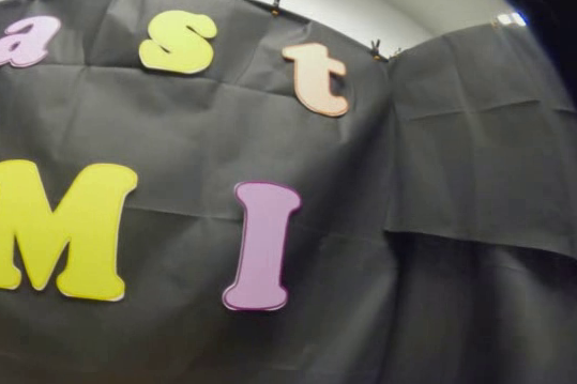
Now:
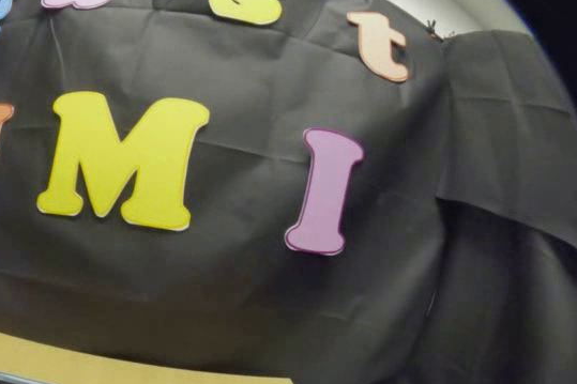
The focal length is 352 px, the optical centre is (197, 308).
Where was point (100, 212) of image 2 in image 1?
[37, 285]
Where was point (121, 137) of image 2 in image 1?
[52, 207]
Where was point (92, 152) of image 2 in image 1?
[26, 224]
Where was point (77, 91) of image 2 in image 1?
[10, 159]
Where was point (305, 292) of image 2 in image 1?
[253, 348]
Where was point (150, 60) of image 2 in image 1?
[79, 122]
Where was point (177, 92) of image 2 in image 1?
[105, 156]
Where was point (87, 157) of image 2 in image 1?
[21, 230]
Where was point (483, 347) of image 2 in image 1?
[447, 379]
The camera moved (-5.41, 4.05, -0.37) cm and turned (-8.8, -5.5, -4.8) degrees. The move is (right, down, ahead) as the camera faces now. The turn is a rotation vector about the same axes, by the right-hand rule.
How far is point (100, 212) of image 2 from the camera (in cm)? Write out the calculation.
In image 1: (37, 285)
Lens distortion: too large to triangulate
Estimated depth ≈ 73.6 cm
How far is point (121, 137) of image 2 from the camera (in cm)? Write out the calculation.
In image 1: (52, 207)
Lens distortion: too large to triangulate
Estimated depth ≈ 67.9 cm
